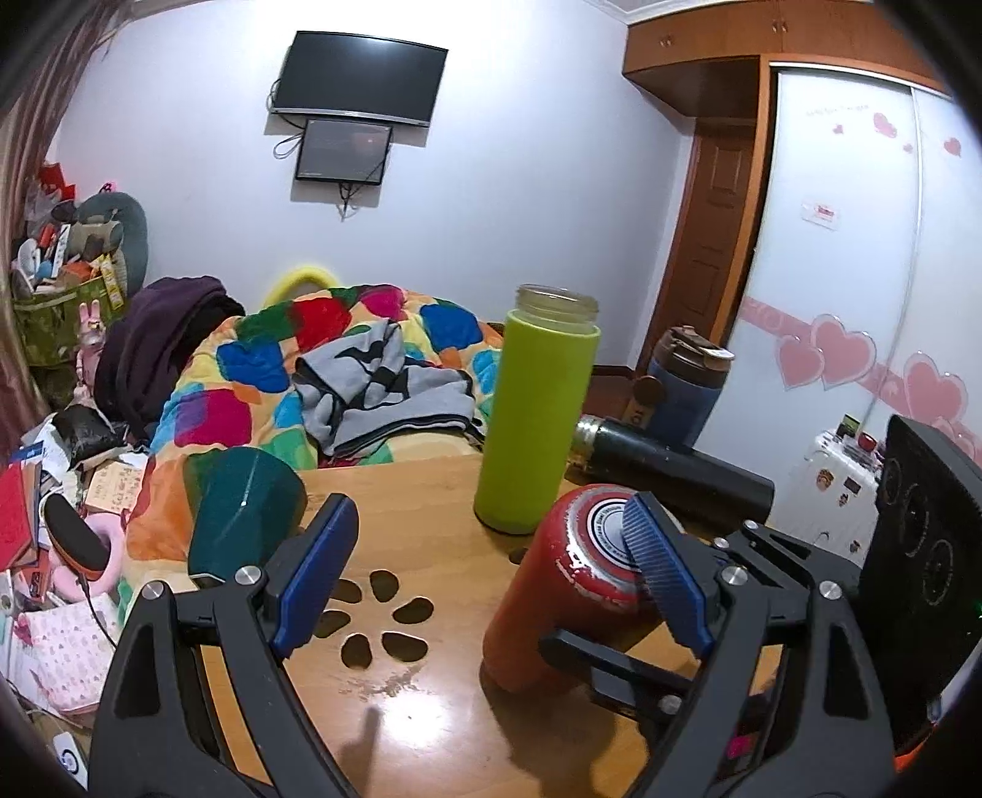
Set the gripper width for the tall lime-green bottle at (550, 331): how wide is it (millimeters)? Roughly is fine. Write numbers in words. fifty-eight millimetres
